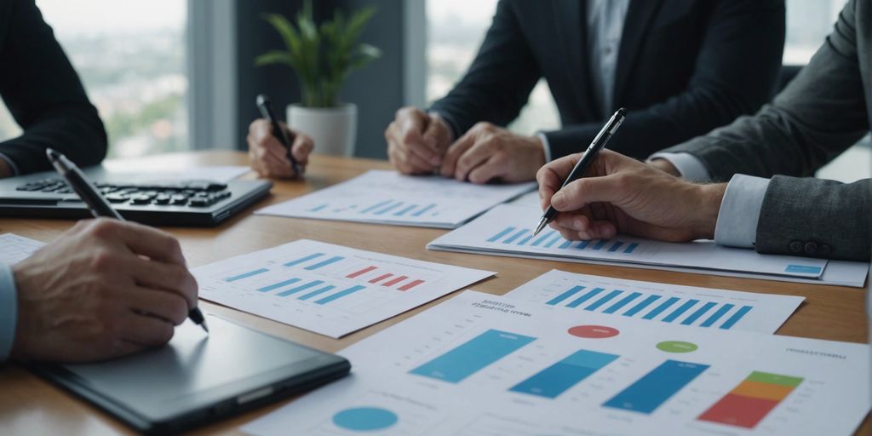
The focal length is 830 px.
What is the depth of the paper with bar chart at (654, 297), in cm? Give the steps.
Opposite edges: (518, 286), (791, 316)
Actual size ~ 28.7 cm
Size in pixels = sqrt((791 - 518)**2 + (316 - 286)**2) = 275 px
Distance from the camera = focal length * actual size / size in pixels = 830 * 28.7 / 275 = 86.6 cm
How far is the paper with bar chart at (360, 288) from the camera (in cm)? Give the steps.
Opposite edges: (192, 271), (493, 274)
Actual size ~ 33.9 cm
Size in pixels = sqrt((493 - 192)**2 + (274 - 271)**2) = 301 px
Distance from the camera = focal length * actual size / size in pixels = 830 * 33.9 / 301 = 93.5 cm
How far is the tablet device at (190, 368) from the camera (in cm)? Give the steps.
Opposite edges: (32, 368), (350, 365)
Actual size ~ 24.6 cm
Size in pixels = sqrt((350 - 32)**2 + (368 - 365)**2) = 318 px
Distance from the camera = focal length * actual size / size in pixels = 830 * 24.6 / 318 = 64.2 cm
